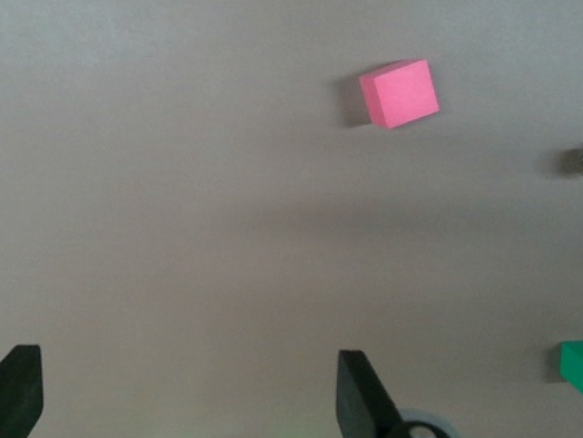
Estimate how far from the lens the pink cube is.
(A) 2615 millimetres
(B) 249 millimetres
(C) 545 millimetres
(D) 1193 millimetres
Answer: C
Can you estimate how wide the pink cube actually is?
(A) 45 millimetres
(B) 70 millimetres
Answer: B
